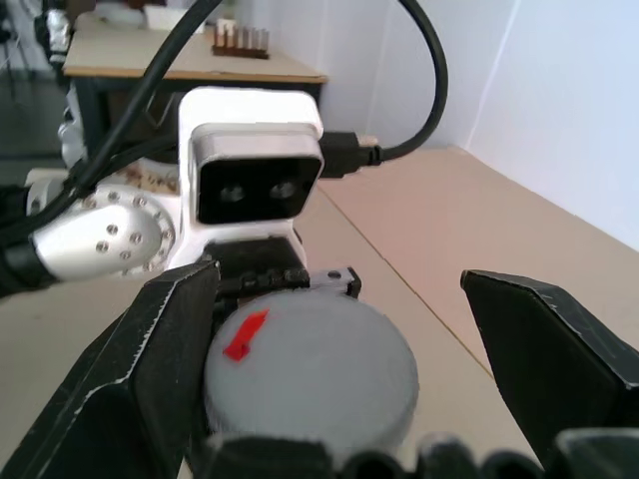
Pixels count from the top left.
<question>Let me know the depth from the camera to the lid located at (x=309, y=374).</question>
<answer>9.3 centimeters.</answer>
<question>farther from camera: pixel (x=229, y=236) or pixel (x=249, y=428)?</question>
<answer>Pixel (x=229, y=236).</answer>
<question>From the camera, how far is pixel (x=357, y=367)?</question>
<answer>9.6 centimeters.</answer>
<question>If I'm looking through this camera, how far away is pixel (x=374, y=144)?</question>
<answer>16.8 centimeters.</answer>
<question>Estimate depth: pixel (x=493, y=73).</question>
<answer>74.8 centimeters.</answer>
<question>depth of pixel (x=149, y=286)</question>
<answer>7.5 centimeters.</answer>
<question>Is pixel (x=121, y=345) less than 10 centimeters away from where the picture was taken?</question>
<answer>Yes.</answer>
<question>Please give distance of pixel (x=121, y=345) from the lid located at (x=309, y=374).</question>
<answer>4.5 centimeters.</answer>
